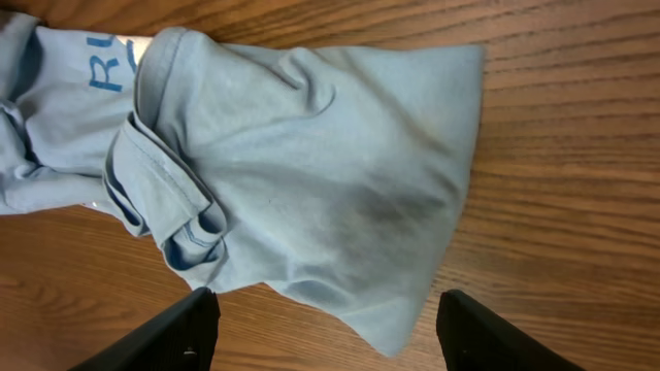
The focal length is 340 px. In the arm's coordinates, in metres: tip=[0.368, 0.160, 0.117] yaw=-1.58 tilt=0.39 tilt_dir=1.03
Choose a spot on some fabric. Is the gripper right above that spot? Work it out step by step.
Fabric: pixel (285, 168)
Where the gripper would land: (391, 200)
Gap right in the picture ~ -0.068 m
Gap up in the picture ~ 0.015 m
Picture right, in the arm's axes = (cos(yaw), sin(yaw)) = (cos(-1.58), sin(-1.58)) = (-0.009, -1.000)
Picture up, in the arm's axes = (-sin(yaw), cos(yaw)) = (1.000, -0.009)
Move = gap right * picture right + gap up * picture up = -0.068 * (-0.009, -1.000) + 0.015 * (1.000, -0.009) = (0.016, 0.068) m
Goal = tip + move = (0.368, 0.160) + (0.016, 0.068) = (0.384, 0.228) m
Distance to move = sqrt(0.016**2 + 0.068**2) = 0.070 m
Lined up (within 0.02 m)? 0.070 >= 0.02, so no
